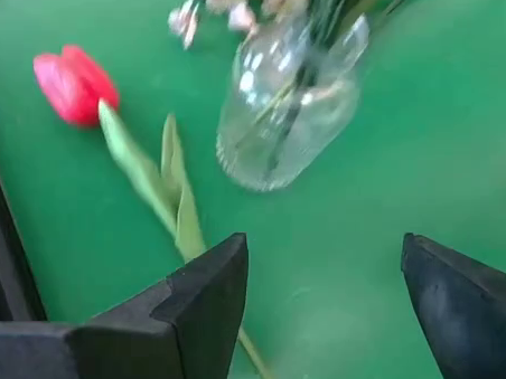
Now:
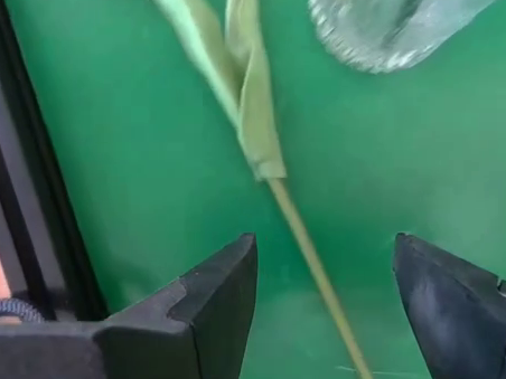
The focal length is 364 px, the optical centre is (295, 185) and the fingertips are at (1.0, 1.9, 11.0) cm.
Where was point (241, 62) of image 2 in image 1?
[175, 194]
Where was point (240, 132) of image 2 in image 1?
[177, 238]
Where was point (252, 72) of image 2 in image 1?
[184, 199]
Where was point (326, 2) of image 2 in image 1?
[227, 155]
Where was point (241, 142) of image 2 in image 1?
[177, 245]
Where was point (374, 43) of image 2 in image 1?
[258, 175]
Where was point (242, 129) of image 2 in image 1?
[178, 235]
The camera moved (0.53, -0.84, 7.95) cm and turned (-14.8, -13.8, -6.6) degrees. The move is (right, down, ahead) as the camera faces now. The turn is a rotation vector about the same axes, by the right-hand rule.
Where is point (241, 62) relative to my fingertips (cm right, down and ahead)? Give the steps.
Match in image 1: (175, 194)
Lens distortion: small
Corrected for the turn = (175, 194) rotated by (14.8, 13.8, 6.6) degrees = (270, 91)
Parallax in x = 270 - 241 = 29 px
Pixels from centre = 270 - 295 = -25 px
Depth = (focal length * move right - pixels from centre * move ahead) / parallax = (364 * 0.53 - (-25) * 7.95) / 29 = (192.92 - (-198.75)) / 29 = 391.67 / 29 = 13.5 cm
Right of the camera = (x - centre x) * depth / focal length = (241 - 295) * 13.5 / 364 = -2.0 cm
Down from the camera = (y - centre y) * depth / focal length = (62 - 185) * 13.5 / 364 = -4.6 cm
From the fingertips = (right, down, depth) - fingertips = (-2.0, -4.6, 13.5) - (1.0, 1.9, 11.0) = (-3.0, -6.5, 2.5) cm
Would closing now pinch that exact spot? no
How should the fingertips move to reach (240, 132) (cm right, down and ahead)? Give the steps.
Match in image 1: (177, 238)
Lens distortion: small
Corrected for the turn = (177, 238) rotated by (14.8, 13.8, 6.6) degrees = (269, 135)
Parallax in x = 269 - 240 = 29 px
Pixels from centre = 269 - 295 = -26 px
Depth = (focal length * move right - pixels from centre * move ahead) / parallax = (364 * 0.53 - (-26) * 7.95) / 29 = (192.92 - (-206.7)) / 29 = 399.62 / 29 = 13.8 cm
Right of the camera = (x - centre x) * depth / focal length = (240 - 295) * 13.8 / 364 = -2.1 cm
Down from the camera = (y - centre y) * depth / focal length = (132 - 185) * 13.8 / 364 = -2.0 cm
From the fingertips = (right, down, depth) - fingertips = (-2.1, -2.0, 13.8) - (1.0, 1.9, 11.0) = (-3.1, -3.9, 2.8) cm
Would closing now pinch that exact spot? no
